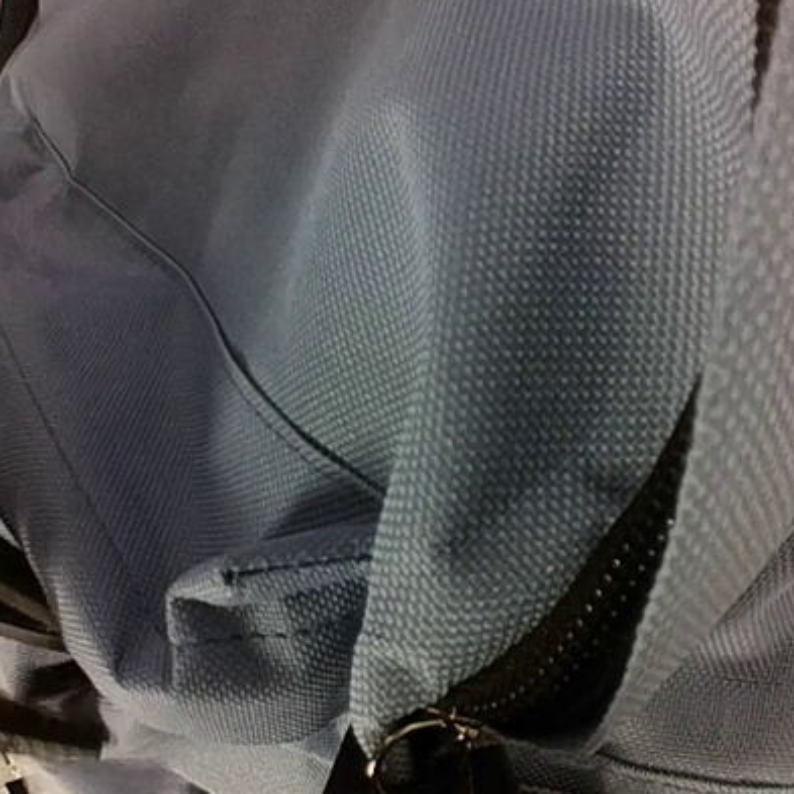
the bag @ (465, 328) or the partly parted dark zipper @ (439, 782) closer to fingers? The partly parted dark zipper
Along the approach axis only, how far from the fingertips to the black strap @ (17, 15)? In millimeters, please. 192 mm
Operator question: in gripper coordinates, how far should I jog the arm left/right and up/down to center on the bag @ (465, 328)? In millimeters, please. 1 mm right and 61 mm up
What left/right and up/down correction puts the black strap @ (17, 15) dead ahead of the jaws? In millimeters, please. 165 mm left and 127 mm up
